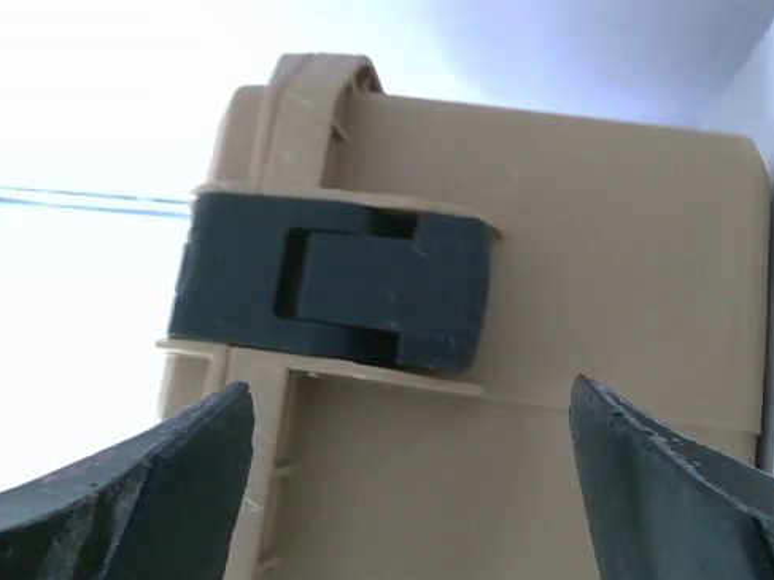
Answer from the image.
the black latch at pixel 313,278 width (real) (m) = 0.048
